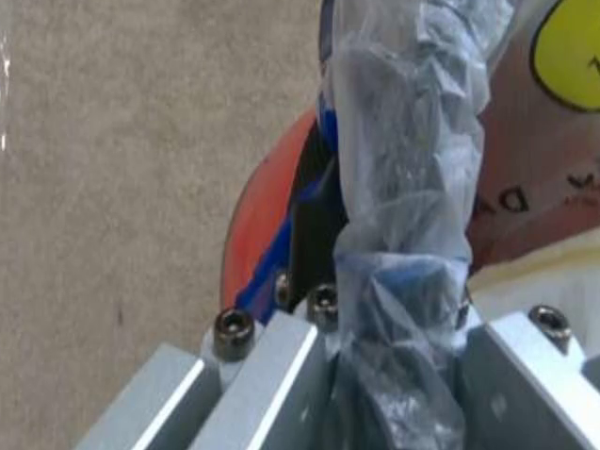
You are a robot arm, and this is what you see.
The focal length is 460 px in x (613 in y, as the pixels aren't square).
Okay, how far behind point x=573, y=53 does point x=52, y=62 sit (cm)?
=> 33.5 centimeters
How far apart, point to point, are point x=52, y=62 and point x=155, y=236 (cm)?
=> 17.8 centimeters
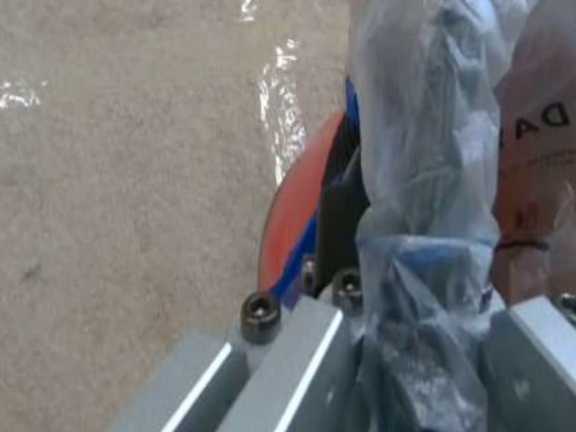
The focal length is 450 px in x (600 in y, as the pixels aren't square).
Okay, how far behind point x=252, y=412 does point x=518, y=136 sit (cm)?
=> 13.5 centimeters
How far apart, point to point, are point x=293, y=13 and point x=7, y=291 (cm)?
=> 31.7 centimeters
